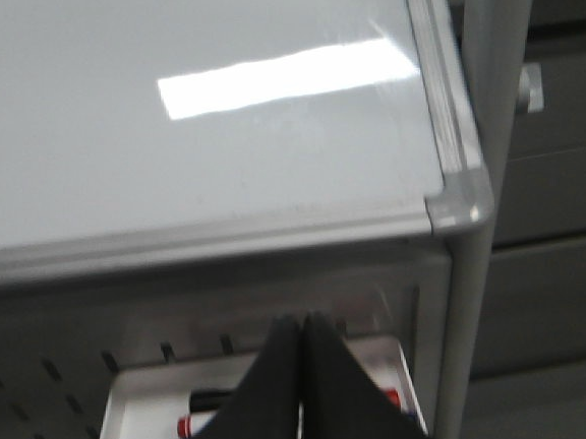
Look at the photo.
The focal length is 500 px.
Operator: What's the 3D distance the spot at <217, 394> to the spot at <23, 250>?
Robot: Roughly 0.167 m in a straight line.
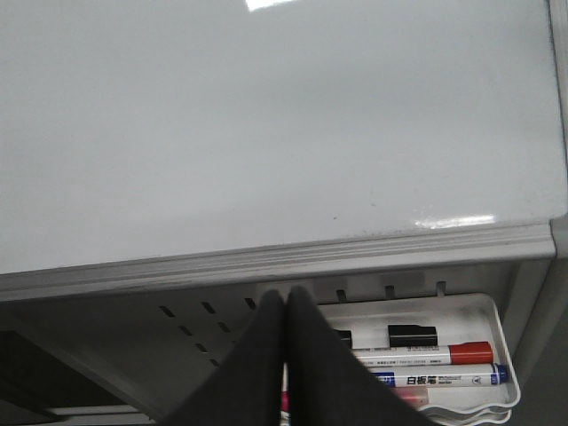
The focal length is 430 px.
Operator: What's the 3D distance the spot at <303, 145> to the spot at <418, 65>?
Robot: Roughly 0.073 m in a straight line.
